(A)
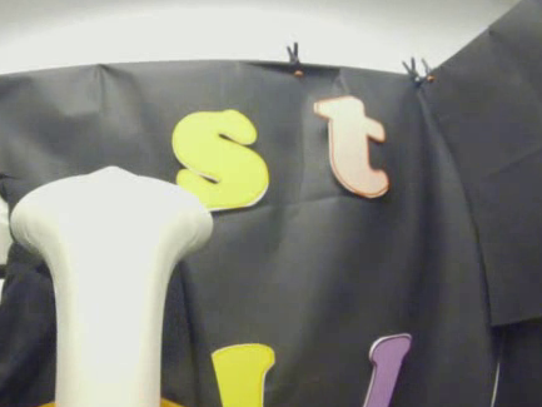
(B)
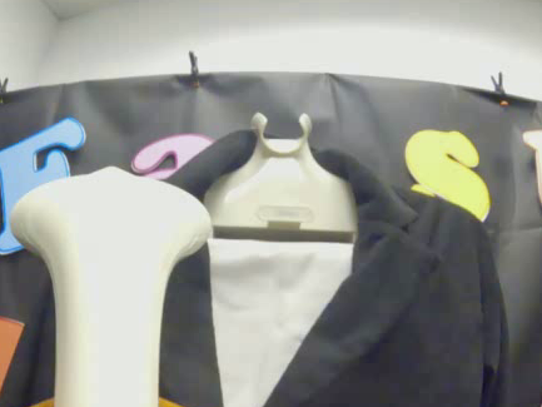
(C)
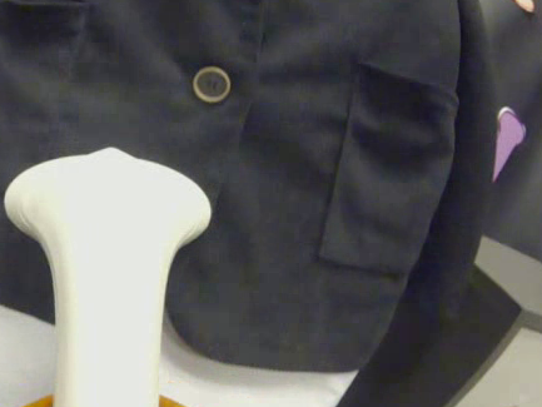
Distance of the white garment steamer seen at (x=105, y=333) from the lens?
11.1 cm
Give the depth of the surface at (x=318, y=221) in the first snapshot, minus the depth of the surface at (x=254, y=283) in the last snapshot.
60.6 cm
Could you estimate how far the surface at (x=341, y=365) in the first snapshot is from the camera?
77.9 cm
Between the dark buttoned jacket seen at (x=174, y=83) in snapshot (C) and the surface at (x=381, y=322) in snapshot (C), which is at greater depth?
the surface at (x=381, y=322) in snapshot (C)
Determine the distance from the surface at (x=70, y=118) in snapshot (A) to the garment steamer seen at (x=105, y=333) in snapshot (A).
85.5 cm
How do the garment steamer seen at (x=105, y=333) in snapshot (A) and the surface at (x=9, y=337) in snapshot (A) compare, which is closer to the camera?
the garment steamer seen at (x=105, y=333) in snapshot (A)
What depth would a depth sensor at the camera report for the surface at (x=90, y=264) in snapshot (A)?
12.4 cm
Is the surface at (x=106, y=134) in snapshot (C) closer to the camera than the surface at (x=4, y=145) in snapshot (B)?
yes
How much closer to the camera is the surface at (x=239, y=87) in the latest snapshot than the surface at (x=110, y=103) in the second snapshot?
75.0 cm
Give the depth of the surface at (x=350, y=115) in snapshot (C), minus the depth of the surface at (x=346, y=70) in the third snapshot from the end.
-80.1 cm
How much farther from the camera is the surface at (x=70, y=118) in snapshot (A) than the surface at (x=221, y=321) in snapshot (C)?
57.0 cm
